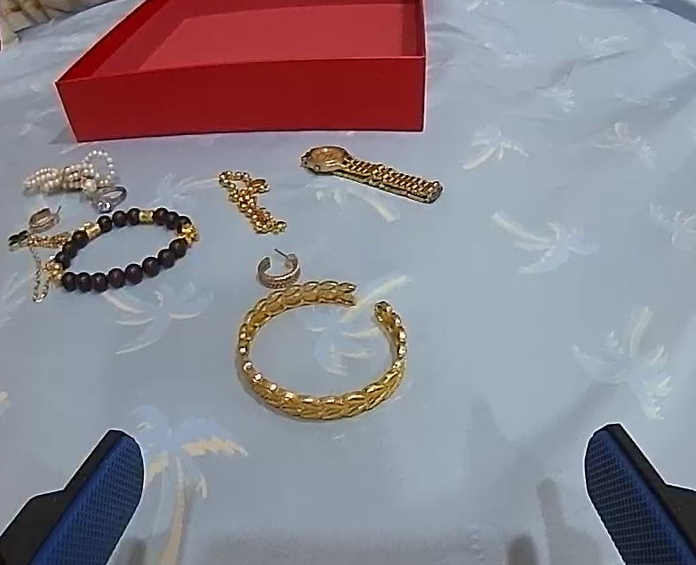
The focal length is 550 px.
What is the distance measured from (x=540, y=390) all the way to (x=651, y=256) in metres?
0.101

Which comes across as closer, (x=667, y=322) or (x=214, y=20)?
(x=667, y=322)

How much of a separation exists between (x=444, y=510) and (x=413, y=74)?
9.31 inches

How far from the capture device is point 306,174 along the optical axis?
290 mm

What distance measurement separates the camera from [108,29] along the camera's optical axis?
0.517 meters

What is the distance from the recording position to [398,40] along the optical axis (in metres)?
0.423

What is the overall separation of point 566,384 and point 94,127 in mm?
327

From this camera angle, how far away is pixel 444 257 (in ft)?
0.761

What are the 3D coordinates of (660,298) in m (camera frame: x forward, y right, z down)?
(0.203, 0.130, 0.007)

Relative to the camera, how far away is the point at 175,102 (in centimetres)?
32.1

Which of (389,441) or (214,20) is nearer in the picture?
(389,441)

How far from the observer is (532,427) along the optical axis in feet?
0.540

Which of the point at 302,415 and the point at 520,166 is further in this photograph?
the point at 520,166

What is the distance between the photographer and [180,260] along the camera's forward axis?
0.784 ft

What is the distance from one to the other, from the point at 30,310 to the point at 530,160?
0.269m

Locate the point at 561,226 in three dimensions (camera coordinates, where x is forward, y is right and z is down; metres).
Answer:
(0.245, 0.100, -0.027)

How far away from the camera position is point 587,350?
187 mm
